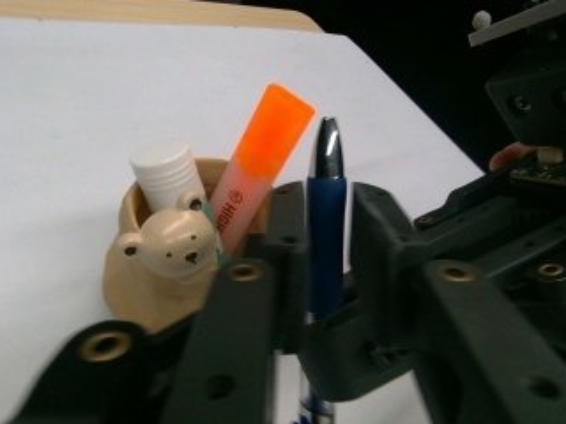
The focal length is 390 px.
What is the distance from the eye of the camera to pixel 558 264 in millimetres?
96

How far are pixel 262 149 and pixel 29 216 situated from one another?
15.1 centimetres

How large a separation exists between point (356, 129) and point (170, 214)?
314 mm

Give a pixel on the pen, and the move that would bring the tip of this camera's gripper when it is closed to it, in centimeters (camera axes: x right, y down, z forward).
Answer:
(328, 219), offset (-0.4, 0.0, -1.7)

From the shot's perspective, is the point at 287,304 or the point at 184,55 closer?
the point at 287,304

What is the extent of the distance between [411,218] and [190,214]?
26.4cm

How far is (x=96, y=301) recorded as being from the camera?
0.21m

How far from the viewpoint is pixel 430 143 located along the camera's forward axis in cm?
46.0

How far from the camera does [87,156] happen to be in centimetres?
27.0

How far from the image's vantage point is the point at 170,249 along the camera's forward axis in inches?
5.43

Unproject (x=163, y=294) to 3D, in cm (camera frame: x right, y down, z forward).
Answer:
(-5.1, 3.5, 16.8)

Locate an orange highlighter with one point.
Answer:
(257, 168)

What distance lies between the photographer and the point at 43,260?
0.22m

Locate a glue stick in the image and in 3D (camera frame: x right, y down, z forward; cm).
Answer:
(167,177), at (-4.8, -1.4, 16.2)

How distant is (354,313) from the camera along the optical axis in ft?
0.32

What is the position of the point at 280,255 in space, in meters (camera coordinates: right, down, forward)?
(0.000, 0.008, 0.069)

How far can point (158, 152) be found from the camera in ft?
0.55

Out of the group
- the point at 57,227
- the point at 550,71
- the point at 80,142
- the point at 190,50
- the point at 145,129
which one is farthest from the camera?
the point at 190,50

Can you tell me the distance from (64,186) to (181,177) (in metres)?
0.13

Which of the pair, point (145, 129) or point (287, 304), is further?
point (145, 129)

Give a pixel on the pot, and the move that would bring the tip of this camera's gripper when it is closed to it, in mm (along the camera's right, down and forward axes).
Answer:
(133, 292), offset (-84, 35, 69)
